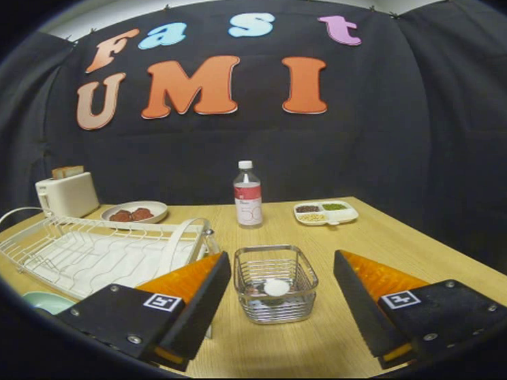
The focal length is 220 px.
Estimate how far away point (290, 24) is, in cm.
68.5
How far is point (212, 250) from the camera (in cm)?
36.3
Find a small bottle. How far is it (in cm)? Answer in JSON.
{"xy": [246, 182], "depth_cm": 48.8}
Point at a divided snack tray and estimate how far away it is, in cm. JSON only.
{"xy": [325, 216], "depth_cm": 54.0}
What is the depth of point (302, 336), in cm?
19.5
